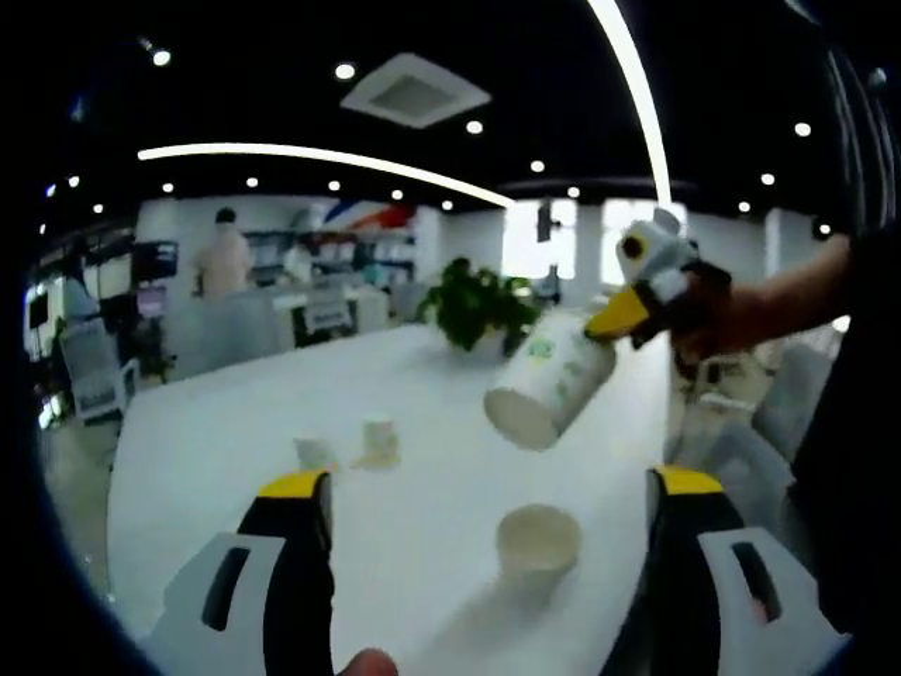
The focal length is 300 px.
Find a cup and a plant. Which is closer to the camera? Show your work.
Cup: pixel (558, 369), depth ≈ 17.5 cm
Plant: pixel (476, 303), depth ≈ 80.4 cm
Depths: 17.5 < 80.4
Closer: cup
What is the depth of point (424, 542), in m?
0.289
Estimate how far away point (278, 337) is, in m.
0.967
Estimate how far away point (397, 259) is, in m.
5.725
